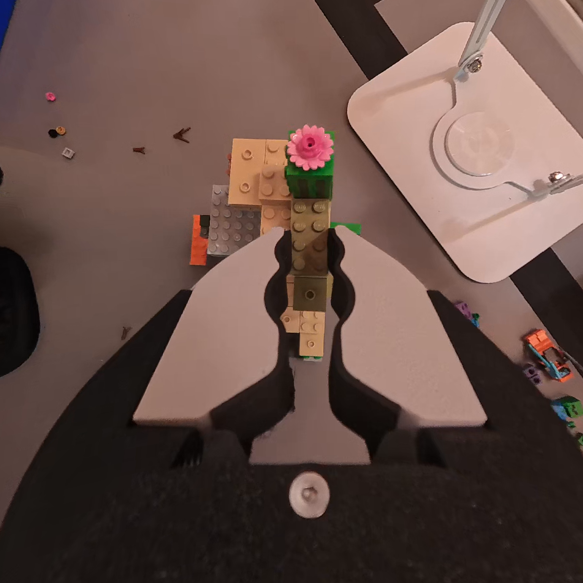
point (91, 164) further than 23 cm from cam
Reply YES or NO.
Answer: YES.
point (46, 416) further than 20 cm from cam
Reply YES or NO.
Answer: YES.
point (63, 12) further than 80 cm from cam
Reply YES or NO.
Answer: NO.
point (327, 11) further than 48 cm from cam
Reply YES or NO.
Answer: NO.
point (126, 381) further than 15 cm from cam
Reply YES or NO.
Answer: NO.
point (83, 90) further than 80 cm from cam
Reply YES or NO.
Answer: NO.
